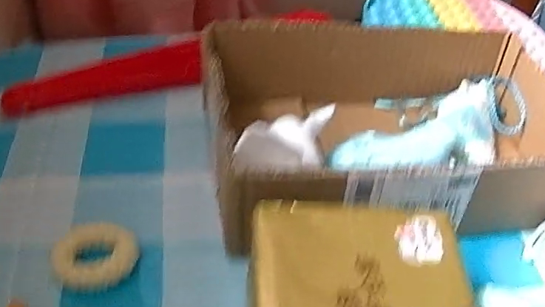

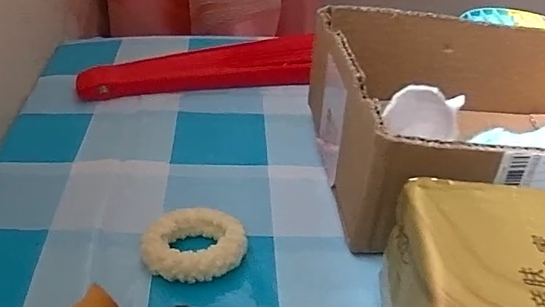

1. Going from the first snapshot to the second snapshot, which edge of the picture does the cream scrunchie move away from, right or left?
left
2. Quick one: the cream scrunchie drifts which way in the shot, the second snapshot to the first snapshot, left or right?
left
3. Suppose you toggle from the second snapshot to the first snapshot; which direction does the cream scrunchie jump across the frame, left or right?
left
